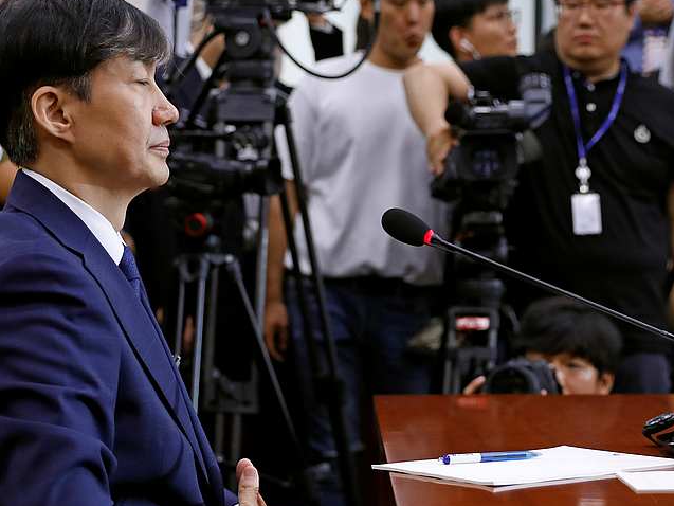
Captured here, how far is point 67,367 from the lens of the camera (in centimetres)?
106

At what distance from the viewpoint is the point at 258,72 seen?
2.47m

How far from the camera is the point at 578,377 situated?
95.1 inches

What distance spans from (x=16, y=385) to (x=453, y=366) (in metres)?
1.58

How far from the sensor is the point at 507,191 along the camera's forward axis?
8.12ft

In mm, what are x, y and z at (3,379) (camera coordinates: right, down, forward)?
(-285, 108, 1053)

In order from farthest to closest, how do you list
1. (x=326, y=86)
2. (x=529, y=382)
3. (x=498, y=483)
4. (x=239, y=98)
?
1. (x=326, y=86)
2. (x=239, y=98)
3. (x=529, y=382)
4. (x=498, y=483)

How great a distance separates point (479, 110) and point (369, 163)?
1.78 feet

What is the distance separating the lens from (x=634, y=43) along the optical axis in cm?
341

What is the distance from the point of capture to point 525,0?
17.8 ft

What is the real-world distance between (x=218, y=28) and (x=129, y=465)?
1.49 m

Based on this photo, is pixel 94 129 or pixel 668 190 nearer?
pixel 94 129

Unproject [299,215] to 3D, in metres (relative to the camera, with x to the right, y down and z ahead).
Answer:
(-0.09, -0.09, 2.93)

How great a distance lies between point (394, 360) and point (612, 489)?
1644 mm

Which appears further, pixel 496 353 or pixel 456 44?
pixel 456 44

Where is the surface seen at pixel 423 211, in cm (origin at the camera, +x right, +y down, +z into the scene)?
(21, -10, 287)

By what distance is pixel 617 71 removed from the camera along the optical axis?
9.45 feet

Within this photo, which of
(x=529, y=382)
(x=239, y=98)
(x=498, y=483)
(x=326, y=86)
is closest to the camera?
(x=498, y=483)

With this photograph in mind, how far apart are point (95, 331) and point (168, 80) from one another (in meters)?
1.47

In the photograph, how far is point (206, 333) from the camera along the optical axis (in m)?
2.49

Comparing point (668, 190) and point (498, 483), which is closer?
point (498, 483)

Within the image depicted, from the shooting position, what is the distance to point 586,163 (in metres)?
2.76

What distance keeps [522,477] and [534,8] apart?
3.58m
